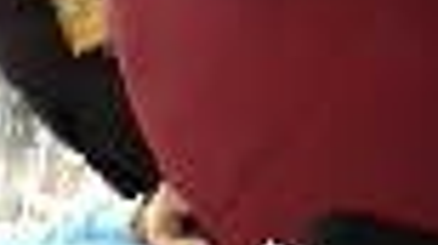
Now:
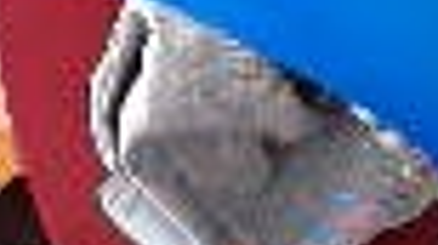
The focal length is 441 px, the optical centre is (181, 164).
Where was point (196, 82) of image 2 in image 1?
out of view
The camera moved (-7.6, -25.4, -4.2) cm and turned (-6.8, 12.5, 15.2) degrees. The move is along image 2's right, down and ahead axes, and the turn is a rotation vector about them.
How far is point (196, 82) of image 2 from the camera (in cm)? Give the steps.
Match in image 1: out of view, so can't triangulate
Depth by eye: about 19.9 cm
